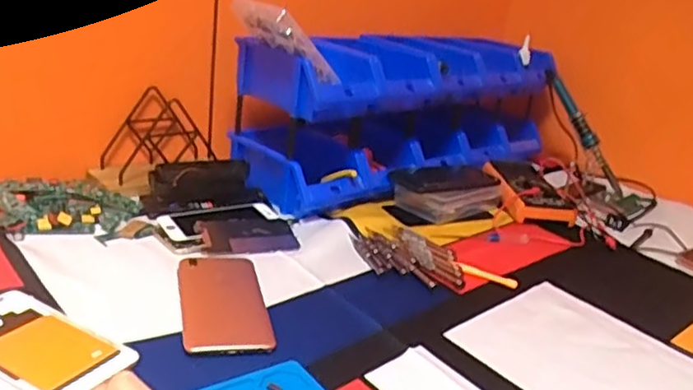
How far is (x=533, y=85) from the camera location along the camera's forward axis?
112.5 cm

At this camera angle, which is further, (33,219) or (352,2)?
(352,2)

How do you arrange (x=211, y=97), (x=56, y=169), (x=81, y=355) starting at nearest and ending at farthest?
(x=81, y=355) → (x=56, y=169) → (x=211, y=97)

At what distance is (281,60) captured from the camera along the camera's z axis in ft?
2.51

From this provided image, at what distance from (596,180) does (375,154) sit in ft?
1.22

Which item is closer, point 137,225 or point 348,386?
point 348,386

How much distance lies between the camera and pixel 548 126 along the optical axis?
1115mm

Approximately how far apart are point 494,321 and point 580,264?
26.4 cm

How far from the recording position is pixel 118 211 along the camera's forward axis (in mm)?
734

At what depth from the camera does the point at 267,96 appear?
798mm

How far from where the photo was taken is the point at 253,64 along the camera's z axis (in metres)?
0.80

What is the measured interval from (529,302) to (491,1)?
83.1 cm

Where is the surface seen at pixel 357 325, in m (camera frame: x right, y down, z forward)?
(0.010, 0.120, 0.590)

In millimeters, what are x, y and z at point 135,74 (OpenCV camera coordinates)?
(-283, -162, 858)

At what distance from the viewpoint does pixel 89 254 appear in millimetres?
646

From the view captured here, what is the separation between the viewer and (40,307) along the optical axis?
1.799 ft

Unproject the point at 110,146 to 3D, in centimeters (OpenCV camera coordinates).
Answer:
(-30.9, -6.3, 83.6)

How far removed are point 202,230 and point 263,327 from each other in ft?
0.63

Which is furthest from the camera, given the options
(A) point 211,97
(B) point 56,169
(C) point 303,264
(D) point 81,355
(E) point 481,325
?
(A) point 211,97

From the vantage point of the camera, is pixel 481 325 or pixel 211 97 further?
pixel 211 97

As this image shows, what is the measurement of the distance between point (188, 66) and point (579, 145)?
62.7 centimetres

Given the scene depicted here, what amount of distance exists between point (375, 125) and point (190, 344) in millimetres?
476

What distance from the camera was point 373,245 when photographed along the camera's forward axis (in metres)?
0.74
